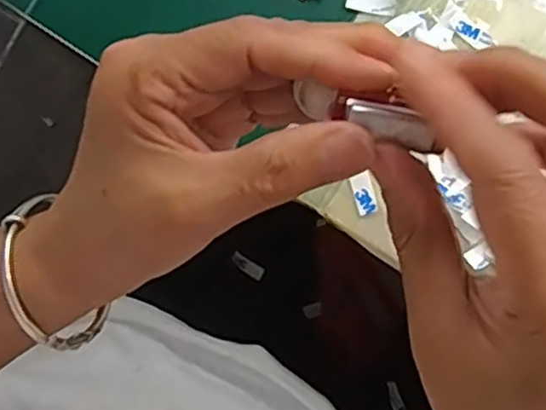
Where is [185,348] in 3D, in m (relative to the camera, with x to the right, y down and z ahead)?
(-0.053, 0.088, 0.450)

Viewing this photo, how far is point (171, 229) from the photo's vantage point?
0.214 metres

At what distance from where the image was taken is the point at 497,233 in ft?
0.565

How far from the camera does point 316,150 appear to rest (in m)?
0.200

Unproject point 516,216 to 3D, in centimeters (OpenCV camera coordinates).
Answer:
(6.2, 0.3, 16.9)

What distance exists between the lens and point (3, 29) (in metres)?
0.366

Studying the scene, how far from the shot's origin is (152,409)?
0.402 metres

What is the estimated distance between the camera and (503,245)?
0.565 ft

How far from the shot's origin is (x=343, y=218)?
347mm

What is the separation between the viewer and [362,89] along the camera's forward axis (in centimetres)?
20.2

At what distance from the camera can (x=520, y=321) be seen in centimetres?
17.6
